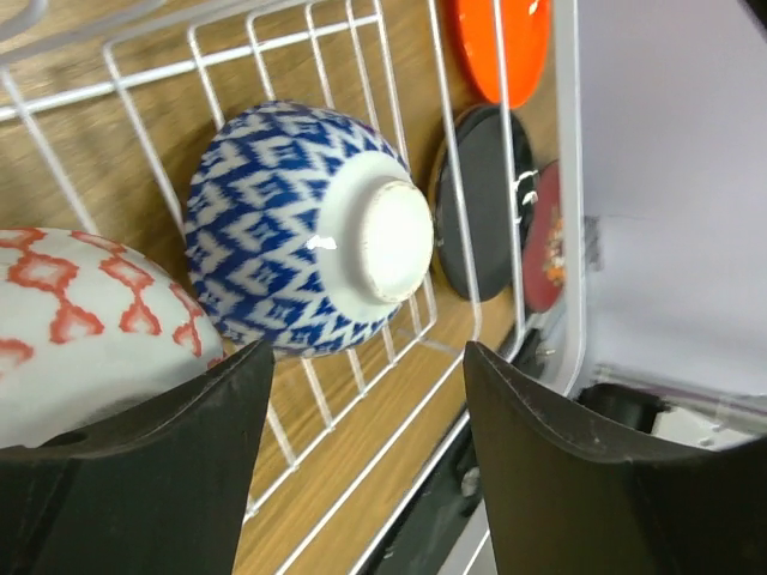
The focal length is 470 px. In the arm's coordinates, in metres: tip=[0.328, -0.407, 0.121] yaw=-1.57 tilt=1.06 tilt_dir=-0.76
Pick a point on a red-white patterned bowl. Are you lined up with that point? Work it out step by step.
Red-white patterned bowl: pixel (150, 336)
Where the gripper would land if lowered vertically: (306, 336)
Offset right in the picture ≈ -0.057 m
Offset up in the picture ≈ 0.015 m
Picture right, in the arm's axes = (cos(yaw), sin(yaw)) = (cos(-1.57), sin(-1.57)) = (0.001, -1.000)
Picture up, in the arm's axes = (-sin(yaw), cos(yaw)) = (1.000, 0.001)
Move = offset right × picture right + offset up × picture up = -0.057 × (0.001, -1.000) + 0.015 × (1.000, 0.001) = (0.015, 0.057) m
Target = tip + move = (0.328, -0.407) + (0.015, 0.057) = (0.343, -0.350) m
Distance to move = √(0.015² + 0.057²) = 0.059 m
Lined up (within 0.02 m)? 0.059 ≥ 0.02, so no
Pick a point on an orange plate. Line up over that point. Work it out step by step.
Orange plate: pixel (529, 53)
Where the gripper would land if lowered vertically: (306, 336)
Offset right in the picture ≈ 0.307 m
Offset up in the picture ≈ 0.173 m
Picture right, in the arm's axes = (cos(yaw), sin(yaw)) = (cos(-1.57), sin(-1.57)) = (0.001, -1.000)
Picture up, in the arm's axes = (-sin(yaw), cos(yaw)) = (1.000, 0.001)
Move = offset right × picture right + offset up × picture up = 0.307 × (0.001, -1.000) + 0.173 × (1.000, 0.001) = (0.173, -0.307) m
Target = tip + move = (0.328, -0.407) + (0.173, -0.307) = (0.501, -0.714) m
Distance to move = √(0.173² + (-0.307)²) = 0.352 m
Lined up before the move (within 0.02 m)? 0.352 ≥ 0.02, so no
